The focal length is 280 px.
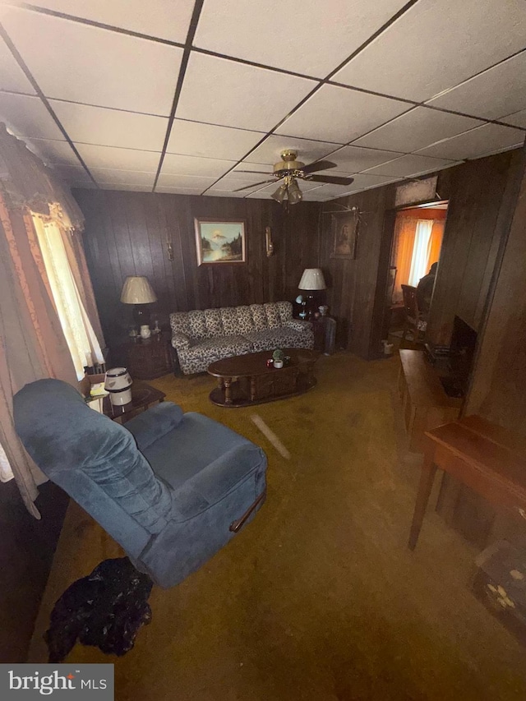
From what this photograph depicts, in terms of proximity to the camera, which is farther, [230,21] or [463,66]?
[463,66]

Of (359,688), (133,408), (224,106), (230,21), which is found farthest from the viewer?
(133,408)

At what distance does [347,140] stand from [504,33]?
1.19 metres

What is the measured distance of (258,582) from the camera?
1.59 m

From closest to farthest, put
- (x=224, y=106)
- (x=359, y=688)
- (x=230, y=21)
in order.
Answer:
(x=230, y=21) → (x=359, y=688) → (x=224, y=106)

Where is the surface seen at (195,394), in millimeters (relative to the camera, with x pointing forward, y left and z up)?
(3660, 882, -567)

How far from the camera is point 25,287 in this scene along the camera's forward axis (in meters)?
1.86

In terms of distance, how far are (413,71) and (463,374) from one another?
217 cm

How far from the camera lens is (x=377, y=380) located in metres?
3.97

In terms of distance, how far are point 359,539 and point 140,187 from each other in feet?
15.0

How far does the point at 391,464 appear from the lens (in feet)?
7.99

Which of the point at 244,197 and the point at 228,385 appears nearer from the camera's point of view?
the point at 228,385

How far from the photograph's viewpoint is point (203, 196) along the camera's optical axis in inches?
173

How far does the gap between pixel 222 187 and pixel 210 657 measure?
14.6 ft

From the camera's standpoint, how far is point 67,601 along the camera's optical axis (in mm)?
1464

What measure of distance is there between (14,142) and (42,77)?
748mm

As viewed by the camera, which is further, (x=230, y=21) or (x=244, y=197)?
(x=244, y=197)

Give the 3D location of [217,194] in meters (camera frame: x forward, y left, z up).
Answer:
(4.30, 0.70, 2.39)

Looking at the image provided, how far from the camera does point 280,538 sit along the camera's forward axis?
1.83 meters

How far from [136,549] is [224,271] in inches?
164

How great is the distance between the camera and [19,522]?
4.70 ft

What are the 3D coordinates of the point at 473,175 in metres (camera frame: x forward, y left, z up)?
(2.82, -2.11, 1.75)

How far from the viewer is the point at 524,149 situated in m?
1.29
